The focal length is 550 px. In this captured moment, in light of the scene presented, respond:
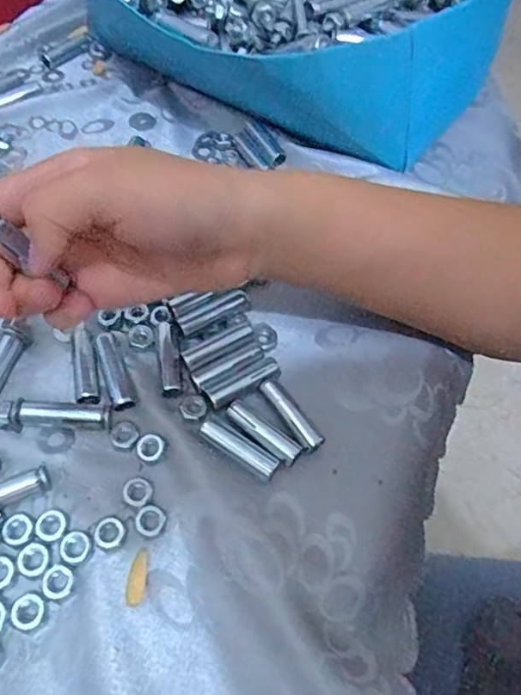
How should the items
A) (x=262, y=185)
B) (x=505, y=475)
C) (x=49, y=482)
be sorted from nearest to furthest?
(x=262, y=185) → (x=49, y=482) → (x=505, y=475)

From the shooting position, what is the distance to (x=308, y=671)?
222 mm

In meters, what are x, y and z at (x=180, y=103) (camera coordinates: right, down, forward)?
(-0.060, -0.182, 0.395)

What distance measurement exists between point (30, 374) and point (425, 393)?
0.202 meters

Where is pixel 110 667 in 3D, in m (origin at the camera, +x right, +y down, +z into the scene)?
(-0.058, 0.122, 0.219)

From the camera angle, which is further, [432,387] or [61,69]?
[61,69]

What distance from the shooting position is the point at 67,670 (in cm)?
21.7

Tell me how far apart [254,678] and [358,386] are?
0.136 meters

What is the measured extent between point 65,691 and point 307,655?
0.302 feet

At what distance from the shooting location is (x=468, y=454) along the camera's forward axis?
109.2 cm

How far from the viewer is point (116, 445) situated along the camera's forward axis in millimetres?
260

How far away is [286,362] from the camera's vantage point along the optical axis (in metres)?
0.288

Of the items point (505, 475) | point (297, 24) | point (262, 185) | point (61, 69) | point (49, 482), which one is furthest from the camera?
point (505, 475)

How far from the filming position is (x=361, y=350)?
29.8 centimetres

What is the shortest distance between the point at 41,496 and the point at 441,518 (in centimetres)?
92.1

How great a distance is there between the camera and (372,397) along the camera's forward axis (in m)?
0.285

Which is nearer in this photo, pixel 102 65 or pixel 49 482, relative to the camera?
pixel 49 482

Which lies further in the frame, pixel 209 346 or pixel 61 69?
pixel 61 69

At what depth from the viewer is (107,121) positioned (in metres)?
0.378

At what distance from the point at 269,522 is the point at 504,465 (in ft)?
3.160

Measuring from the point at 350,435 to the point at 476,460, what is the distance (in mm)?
909

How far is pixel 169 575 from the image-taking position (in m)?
0.237

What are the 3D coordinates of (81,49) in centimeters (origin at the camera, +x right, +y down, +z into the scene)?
(-14.2, -23.6, 41.2)
